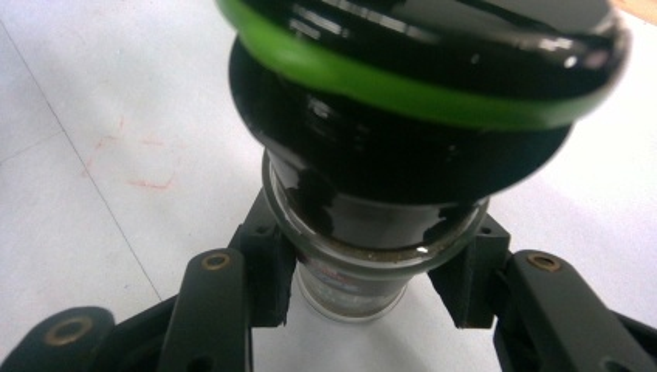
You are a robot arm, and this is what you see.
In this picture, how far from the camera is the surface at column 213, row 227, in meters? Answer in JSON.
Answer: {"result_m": 0.138}
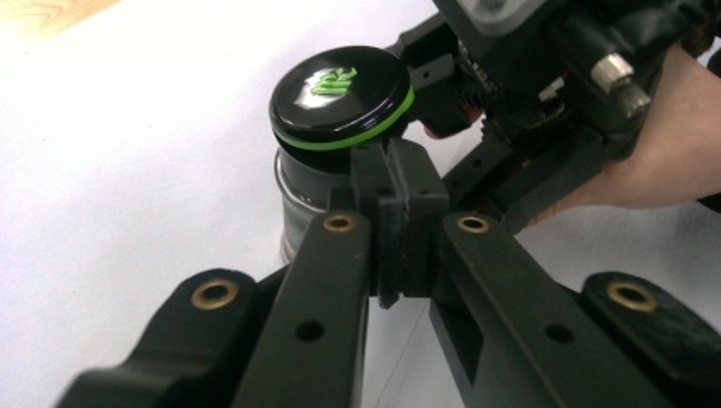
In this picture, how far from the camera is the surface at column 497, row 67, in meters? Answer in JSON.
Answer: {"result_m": 0.094}
